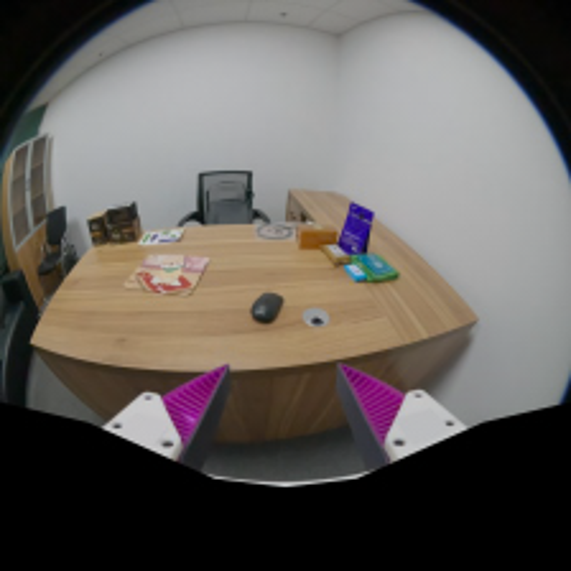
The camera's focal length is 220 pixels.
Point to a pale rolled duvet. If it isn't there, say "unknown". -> unknown
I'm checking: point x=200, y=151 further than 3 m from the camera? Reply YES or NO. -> NO.
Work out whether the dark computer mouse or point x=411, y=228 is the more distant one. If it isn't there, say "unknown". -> That would be point x=411, y=228.
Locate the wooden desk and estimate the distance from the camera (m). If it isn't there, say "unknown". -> x=154, y=327, 0.47 m
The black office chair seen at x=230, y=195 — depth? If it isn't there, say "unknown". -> 1.46 m, roughly.
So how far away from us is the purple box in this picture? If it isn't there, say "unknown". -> Somewhere near 0.81 m.
